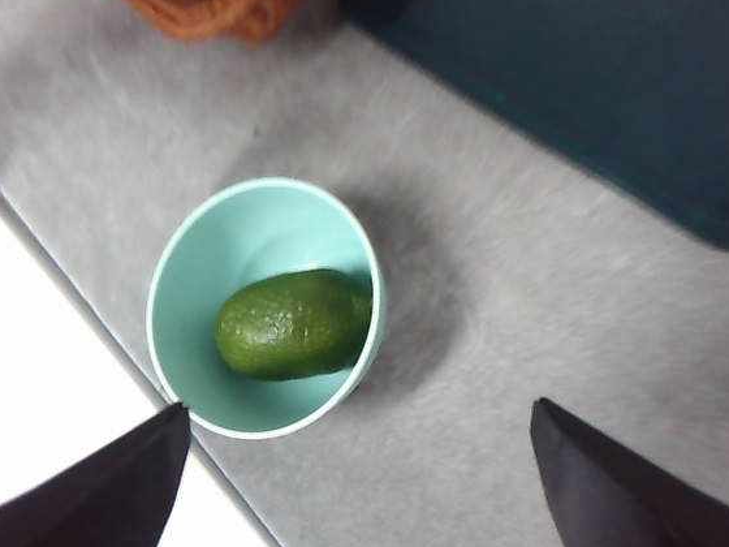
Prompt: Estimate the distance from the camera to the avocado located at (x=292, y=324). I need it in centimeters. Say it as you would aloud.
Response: twenty-six centimetres

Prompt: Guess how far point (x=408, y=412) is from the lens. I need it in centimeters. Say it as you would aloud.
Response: twenty-nine centimetres

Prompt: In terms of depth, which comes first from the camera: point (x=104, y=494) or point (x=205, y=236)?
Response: point (x=104, y=494)

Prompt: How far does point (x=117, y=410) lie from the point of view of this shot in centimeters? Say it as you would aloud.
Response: thirty-five centimetres

